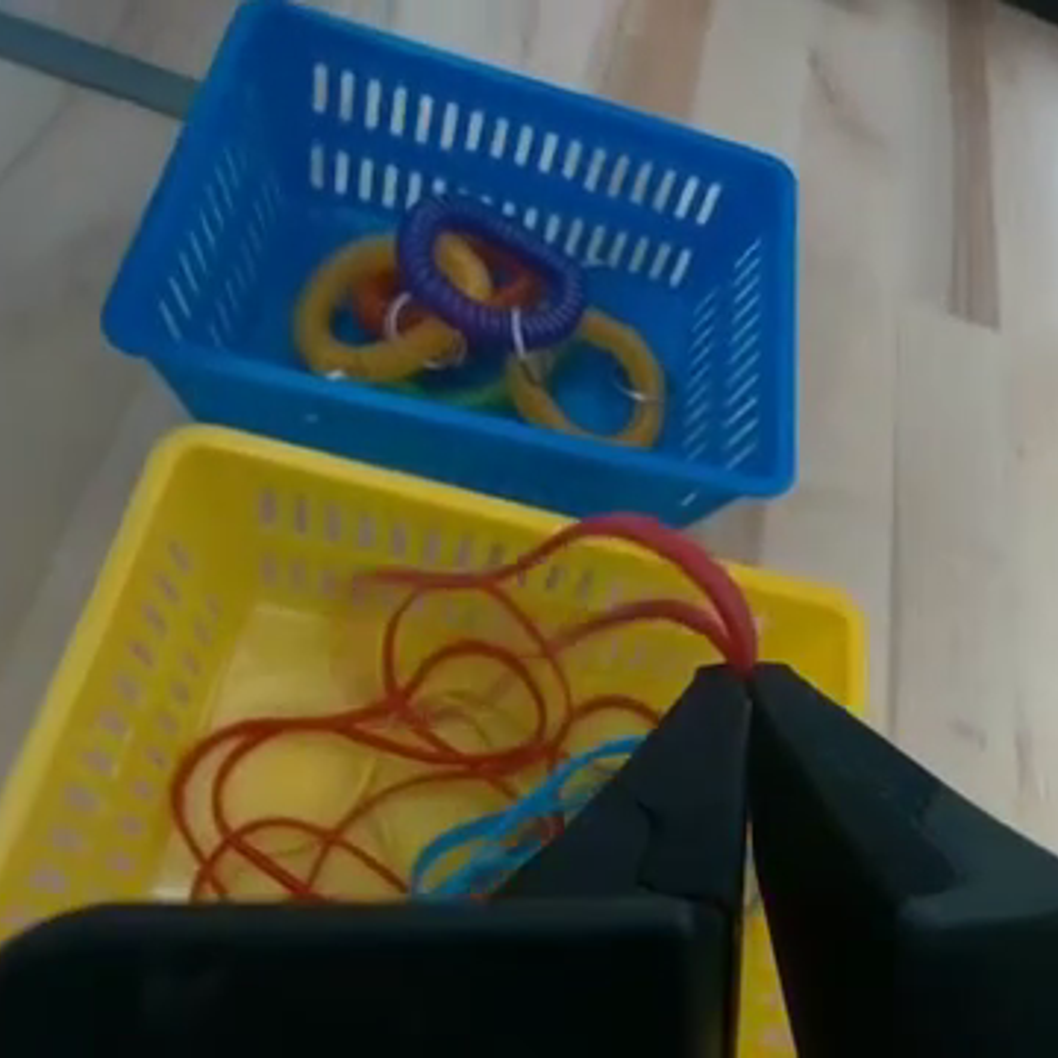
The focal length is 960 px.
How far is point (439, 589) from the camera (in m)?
0.22
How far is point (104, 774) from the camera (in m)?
0.17
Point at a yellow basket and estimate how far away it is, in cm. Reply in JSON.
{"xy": [263, 518], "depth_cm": 20.3}
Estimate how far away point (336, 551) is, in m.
0.21
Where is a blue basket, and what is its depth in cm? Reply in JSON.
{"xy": [348, 121], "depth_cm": 26.5}
